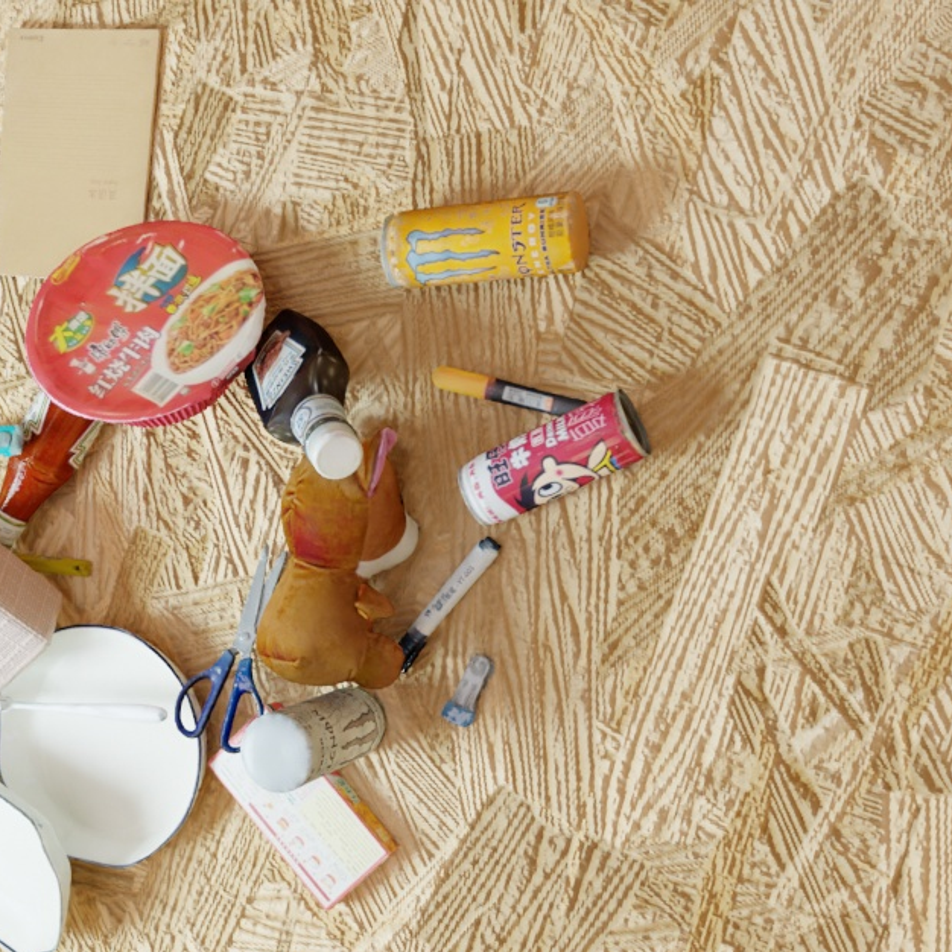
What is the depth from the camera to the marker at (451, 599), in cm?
107.4
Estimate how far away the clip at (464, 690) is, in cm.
107.0
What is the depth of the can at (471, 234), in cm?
102.4
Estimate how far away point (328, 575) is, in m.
0.986
